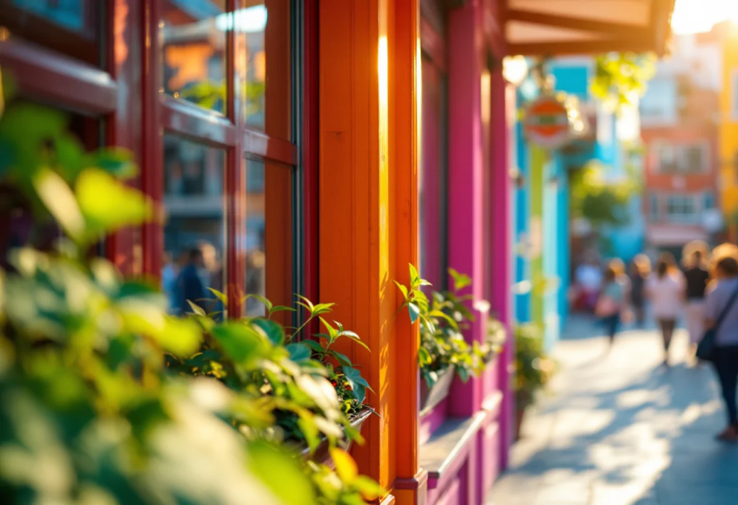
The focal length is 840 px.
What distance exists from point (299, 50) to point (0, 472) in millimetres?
2333

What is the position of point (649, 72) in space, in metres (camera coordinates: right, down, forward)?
(2.64, -1.69, 7.92)

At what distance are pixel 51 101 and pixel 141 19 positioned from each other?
1.16ft

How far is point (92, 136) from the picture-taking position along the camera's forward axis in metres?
1.62

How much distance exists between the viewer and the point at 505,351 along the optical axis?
654 centimetres

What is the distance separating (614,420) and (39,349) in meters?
7.56

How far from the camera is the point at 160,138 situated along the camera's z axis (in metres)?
1.83

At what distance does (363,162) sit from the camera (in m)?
2.80

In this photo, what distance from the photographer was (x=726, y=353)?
7.25 m

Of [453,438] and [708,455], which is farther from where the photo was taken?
[708,455]

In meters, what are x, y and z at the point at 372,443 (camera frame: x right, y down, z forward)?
(0.01, 0.64, 2.82)

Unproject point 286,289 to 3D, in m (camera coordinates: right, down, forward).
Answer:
(-0.27, 0.12, 2.81)

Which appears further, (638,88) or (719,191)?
(719,191)

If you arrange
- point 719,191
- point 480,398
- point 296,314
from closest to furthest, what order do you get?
point 296,314 < point 480,398 < point 719,191

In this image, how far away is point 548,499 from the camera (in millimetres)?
5488

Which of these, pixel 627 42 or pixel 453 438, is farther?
pixel 627 42

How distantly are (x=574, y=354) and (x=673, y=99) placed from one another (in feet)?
105

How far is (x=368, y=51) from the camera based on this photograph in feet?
9.20

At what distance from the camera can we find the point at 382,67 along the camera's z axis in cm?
288

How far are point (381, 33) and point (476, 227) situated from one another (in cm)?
228

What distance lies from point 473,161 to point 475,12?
0.84 metres

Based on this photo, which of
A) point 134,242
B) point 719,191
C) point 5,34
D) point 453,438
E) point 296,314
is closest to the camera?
point 5,34

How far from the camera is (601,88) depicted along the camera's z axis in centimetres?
774
